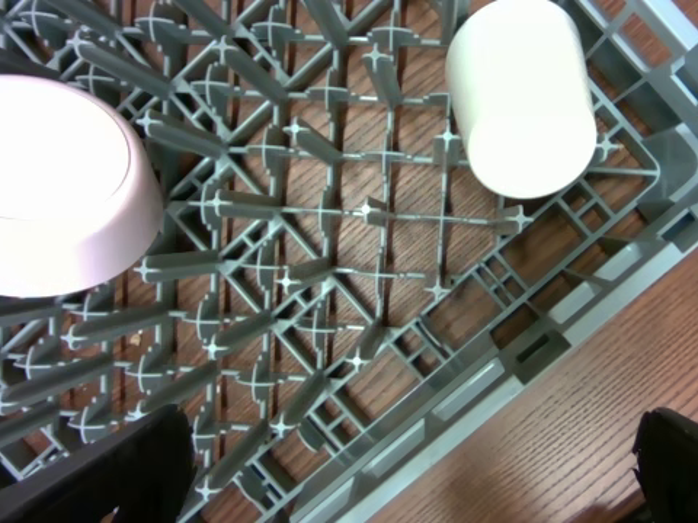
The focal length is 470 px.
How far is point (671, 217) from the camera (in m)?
0.243
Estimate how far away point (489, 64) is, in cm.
21.6
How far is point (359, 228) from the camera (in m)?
0.322
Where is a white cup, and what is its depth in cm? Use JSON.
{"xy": [58, 202], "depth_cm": 22.8}
